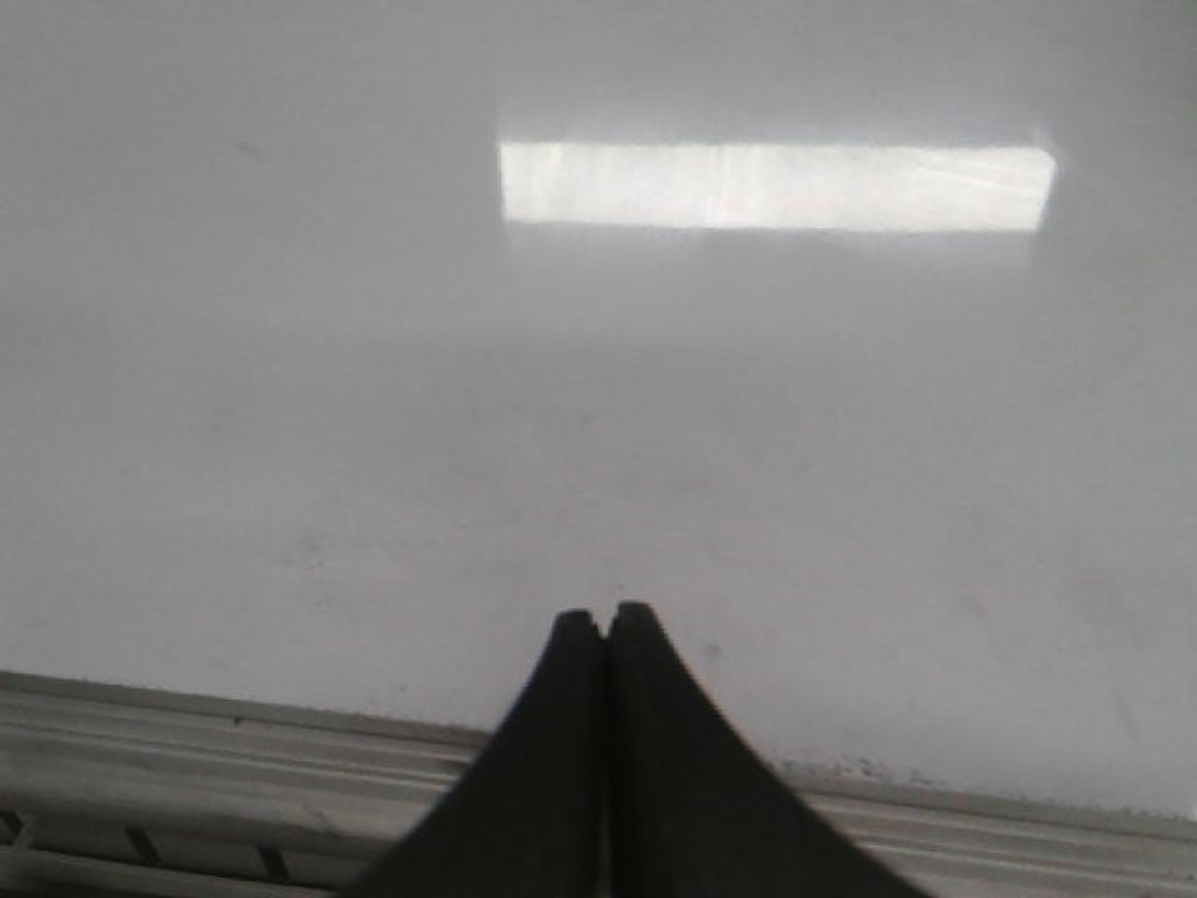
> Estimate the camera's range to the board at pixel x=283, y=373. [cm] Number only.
17.2
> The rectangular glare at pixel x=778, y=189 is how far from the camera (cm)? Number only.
16.6
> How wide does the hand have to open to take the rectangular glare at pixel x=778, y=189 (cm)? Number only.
1.6
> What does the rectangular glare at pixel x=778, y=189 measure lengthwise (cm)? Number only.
9.8
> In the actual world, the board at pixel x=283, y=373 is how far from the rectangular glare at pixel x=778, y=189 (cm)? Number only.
9.8
